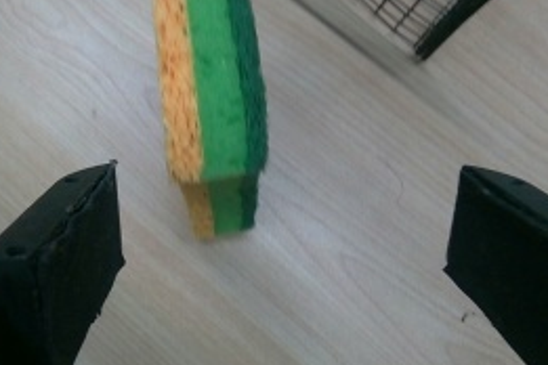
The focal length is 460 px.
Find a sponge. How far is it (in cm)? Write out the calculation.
Pixel: (211, 76)
Endpoints: (159, 88), (264, 79)
Size in the image = √((264 − 159)² + (88 − 79)²) = 105 px
Physical size ≈ 2.6 cm
Depth = focal length × physical size / size in the image = 460 × 2.6 / 105 = 11.4 cm
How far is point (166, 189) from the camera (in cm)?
20.5
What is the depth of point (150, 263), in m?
0.20
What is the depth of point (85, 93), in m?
0.21
